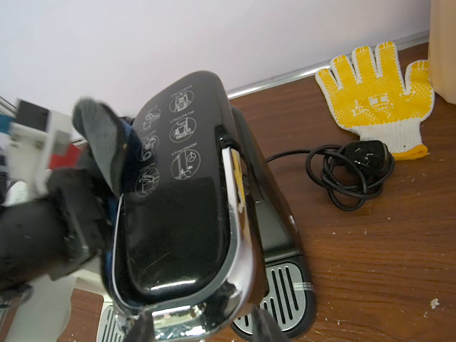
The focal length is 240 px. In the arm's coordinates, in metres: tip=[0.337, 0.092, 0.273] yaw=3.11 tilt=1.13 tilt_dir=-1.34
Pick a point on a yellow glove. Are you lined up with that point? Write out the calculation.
Yellow glove: at (380, 109)
Going straight down, the gripper lands at: (224, 333)
Gap right in the picture ≈ 0.175 m
Gap up in the picture ≈ 0.284 m
Picture right, in the arm's axes = (cos(yaw), sin(yaw)) = (cos(3.11), sin(3.11)) = (-1.000, 0.032)
Picture up, in the arm's axes = (-sin(yaw), cos(yaw)) = (-0.032, -1.000)
Move = gap right · picture right + gap up · picture up = 0.175 · (-1.000, 0.032) + 0.284 · (-0.032, -1.000) = (-0.184, -0.278) m
New position = tip + move = (0.337, 0.092) + (-0.184, -0.278) = (0.153, -0.186) m
Distance to move = √((-0.184)² + (-0.278)²) = 0.333 m
Lined up (within 0.02 m)? 0.333 ≥ 0.02, so no
